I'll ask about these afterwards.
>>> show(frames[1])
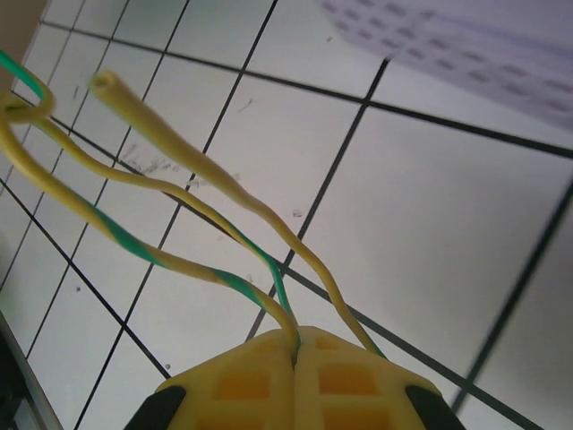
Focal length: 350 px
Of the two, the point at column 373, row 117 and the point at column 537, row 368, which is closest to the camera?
the point at column 537, row 368

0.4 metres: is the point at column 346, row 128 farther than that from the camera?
no

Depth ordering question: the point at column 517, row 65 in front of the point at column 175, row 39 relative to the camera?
yes

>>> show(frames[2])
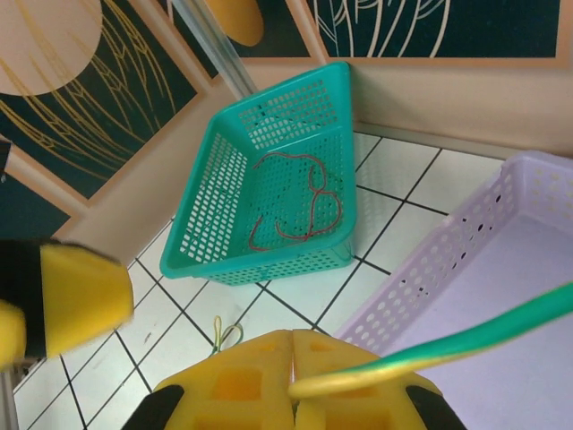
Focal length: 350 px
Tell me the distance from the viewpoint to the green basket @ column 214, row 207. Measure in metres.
0.558 metres

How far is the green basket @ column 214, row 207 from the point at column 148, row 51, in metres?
0.345 metres

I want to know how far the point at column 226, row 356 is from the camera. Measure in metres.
0.075 metres

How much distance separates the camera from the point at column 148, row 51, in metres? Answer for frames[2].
0.659 metres

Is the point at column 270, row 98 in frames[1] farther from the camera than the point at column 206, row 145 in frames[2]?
no

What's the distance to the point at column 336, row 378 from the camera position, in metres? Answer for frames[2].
0.064 metres

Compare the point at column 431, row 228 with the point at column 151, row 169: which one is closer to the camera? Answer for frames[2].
the point at column 431, row 228

